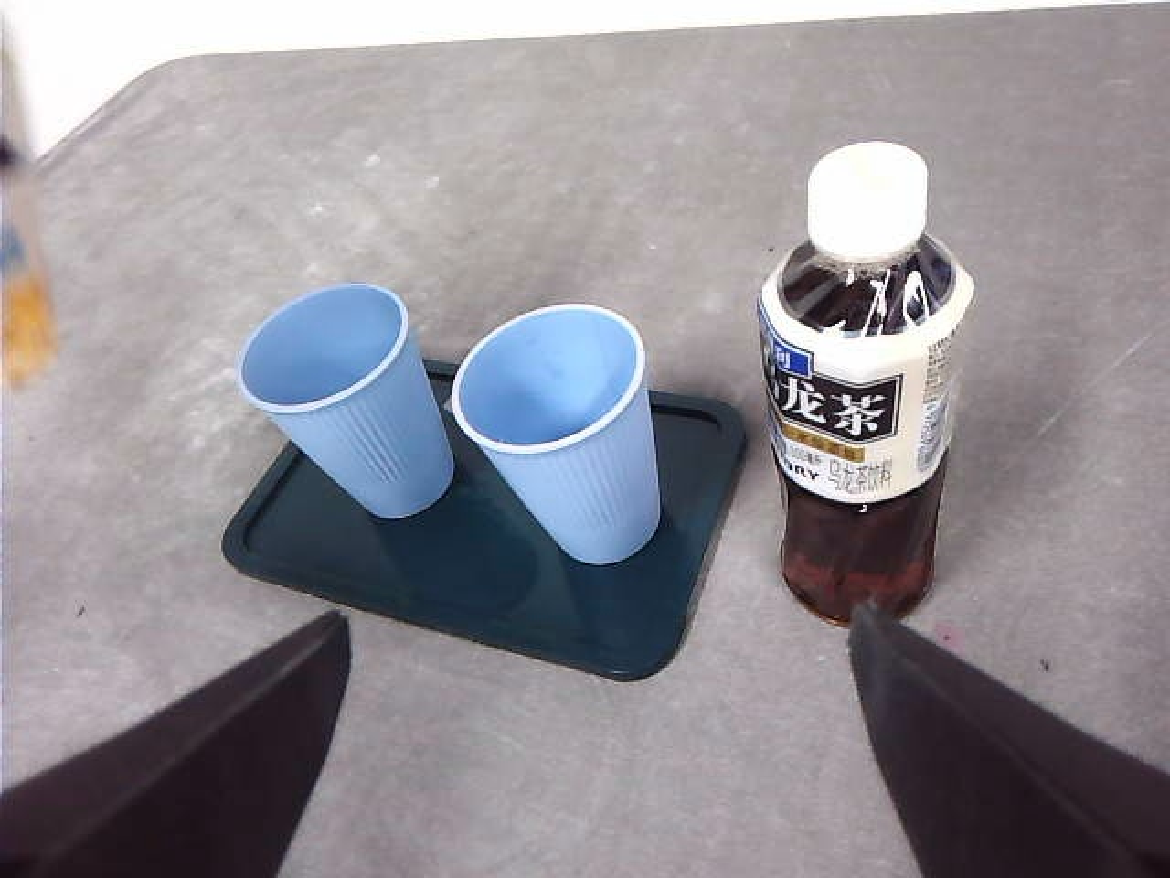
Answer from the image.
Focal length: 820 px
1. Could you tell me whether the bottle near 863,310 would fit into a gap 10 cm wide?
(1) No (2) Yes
2
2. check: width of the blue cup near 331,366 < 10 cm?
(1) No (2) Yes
2
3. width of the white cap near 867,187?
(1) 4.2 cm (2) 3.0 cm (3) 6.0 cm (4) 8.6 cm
2
